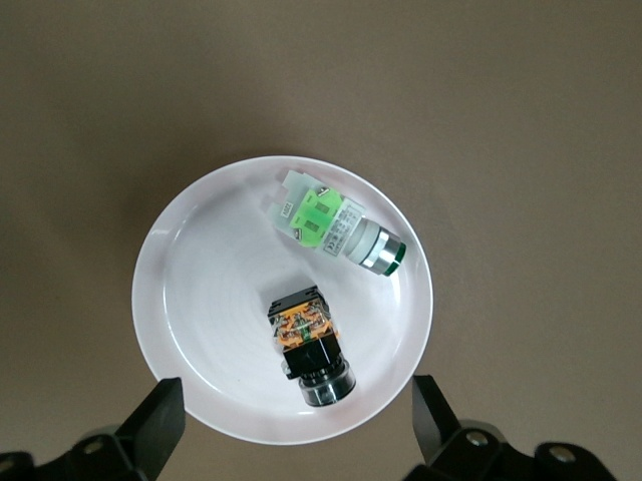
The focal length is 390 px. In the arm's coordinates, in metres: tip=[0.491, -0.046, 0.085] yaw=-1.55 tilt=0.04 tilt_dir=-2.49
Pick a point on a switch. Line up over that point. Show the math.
Switch: at (309, 341)
Going straight down, the gripper lands at: (300, 326)
Error right in the image: about 0.005 m
Error up in the image: about -0.008 m
Image right, in the arm's axes = (cos(yaw), sin(yaw)) = (cos(-1.55), sin(-1.55)) = (0.021, -1.000)
Image up, in the arm's axes = (-sin(yaw), cos(yaw)) = (1.000, 0.021)
Move = error right * image right + error up * image up = 0.005 * (0.021, -1.000) + (-0.008) * (1.000, 0.021) = (-0.008, -0.005) m
Target = tip + move = (0.491, -0.046) + (-0.008, -0.005) = (0.483, -0.051) m
Distance to move = sqrt((-0.008)^2 + (-0.005)^2) = 0.009 m
Lined up before the move (within 0.02 m)? 0.009 < 0.02, so yes
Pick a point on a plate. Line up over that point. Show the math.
Plate: at (181, 301)
Going straight down, the gripper lands at: (300, 326)
Error right in the image: about -0.077 m
Error up in the image: about 0.010 m
Image right, in the arm's axes = (cos(yaw), sin(yaw)) = (cos(-1.55), sin(-1.55)) = (0.021, -1.000)
Image up, in the arm's axes = (-sin(yaw), cos(yaw)) = (1.000, 0.021)
Move = error right * image right + error up * image up = -0.077 * (0.021, -1.000) + 0.010 * (1.000, 0.021) = (0.008, 0.077) m
Target = tip + move = (0.491, -0.046) + (0.008, 0.077) = (0.499, 0.031) m
Distance to move = sqrt(0.008^2 + 0.077^2) = 0.077 m
Lined up before the move (within 0.02 m)? 0.077 >= 0.02, so no
